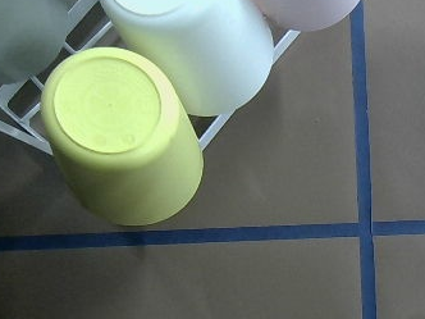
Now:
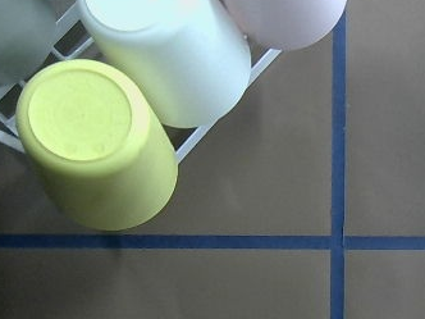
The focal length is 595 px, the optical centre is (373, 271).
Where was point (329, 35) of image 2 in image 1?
[350, 14]
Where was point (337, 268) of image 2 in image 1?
[367, 255]
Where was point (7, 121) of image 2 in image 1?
[20, 119]
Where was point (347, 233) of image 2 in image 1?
[375, 219]
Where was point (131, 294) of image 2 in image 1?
[157, 291]
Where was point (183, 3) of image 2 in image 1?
out of view
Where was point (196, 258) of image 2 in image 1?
[222, 251]
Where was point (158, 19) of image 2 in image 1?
[183, 0]
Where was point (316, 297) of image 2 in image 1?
[347, 286]
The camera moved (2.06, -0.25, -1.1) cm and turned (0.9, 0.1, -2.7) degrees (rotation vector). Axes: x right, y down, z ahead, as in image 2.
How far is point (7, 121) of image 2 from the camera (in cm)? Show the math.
In image 1: (20, 119)
Lens distortion: small
Corrected for the turn = (20, 119) rotated by (-0.9, -0.1, 2.7) degrees = (27, 112)
Shift in x = 27 − 7 = 20 px
Pixels from centre = 27 − 373 = -346 px
Depth = (focal length × move right − pixels from centre × move ahead) / shift = (595 × 2.06 − (-346) × (-1.1)) / 20 = (1225.7 − 380.6) / 20 = 845.1 / 20 = 42.3 cm
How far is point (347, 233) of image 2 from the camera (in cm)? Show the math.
In image 1: (375, 219)
Lens distortion: small
Corrected for the turn = (375, 219) rotated by (-0.9, -0.1, 2.7) degrees = (376, 229)
Shift in x = 376 − 347 = 29 px
Pixels from centre = 376 − 373 = 3 px
Depth = (focal length × move right − pixels from centre × move ahead) / shift = (595 × 2.06 − 3 × (-1.1)) / 29 = (1225.7 − (-3.3)) / 29 = 1229 / 29 = 42.4 cm
